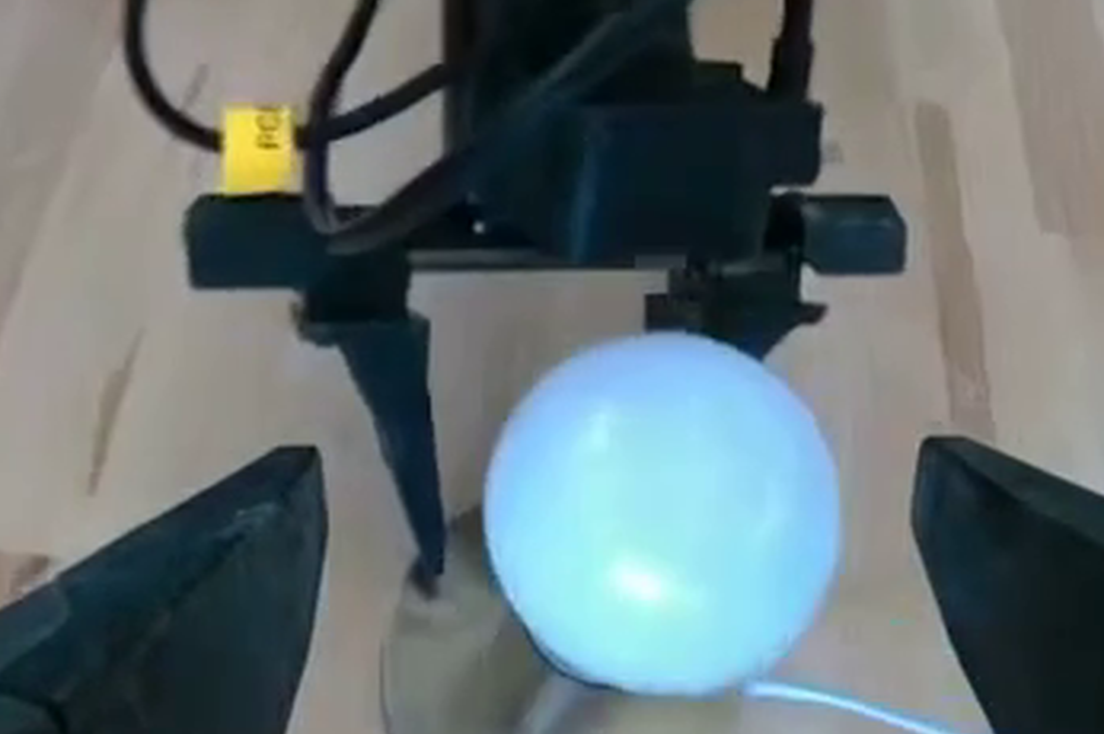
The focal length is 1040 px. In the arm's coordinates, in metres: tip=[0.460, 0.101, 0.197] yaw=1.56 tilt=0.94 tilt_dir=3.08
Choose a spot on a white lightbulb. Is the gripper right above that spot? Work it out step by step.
White lightbulb: pixel (665, 473)
Where the gripper would land: (590, 643)
Error right in the picture ≈ 0.011 m
Error up in the picture ≈ 0.021 m
Picture right, in the arm's axes = (cos(yaw), sin(yaw)) = (cos(1.56), sin(1.56)) = (0.011, 1.000)
Picture up, in the arm's axes = (-sin(yaw), cos(yaw)) = (-1.000, 0.011)
Move = error right × picture right + error up × picture up = 0.011 × (0.011, 1.000) + 0.021 × (-1.000, 0.011) = (-0.021, 0.011) m
Goal = tip + move = (0.460, 0.101) + (-0.021, 0.011) = (0.439, 0.112) m
Length of the move = √((-0.021)² + 0.011²) = 0.024 m
Lined up (within 0.02 m)? 0.024 ≥ 0.02, so no
